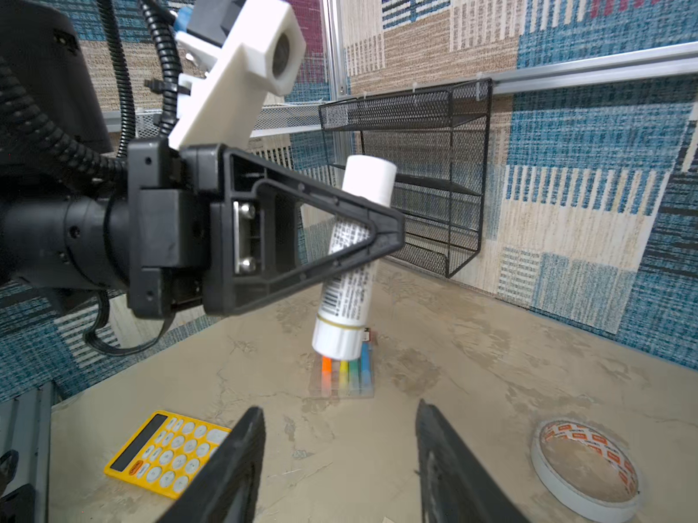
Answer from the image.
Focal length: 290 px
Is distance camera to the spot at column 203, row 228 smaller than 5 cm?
no
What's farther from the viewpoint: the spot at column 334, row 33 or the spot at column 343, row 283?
the spot at column 334, row 33
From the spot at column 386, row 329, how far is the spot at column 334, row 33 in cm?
66.7 cm
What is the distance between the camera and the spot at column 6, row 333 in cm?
46.7 cm
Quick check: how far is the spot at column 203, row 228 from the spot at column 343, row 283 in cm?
6.3 cm
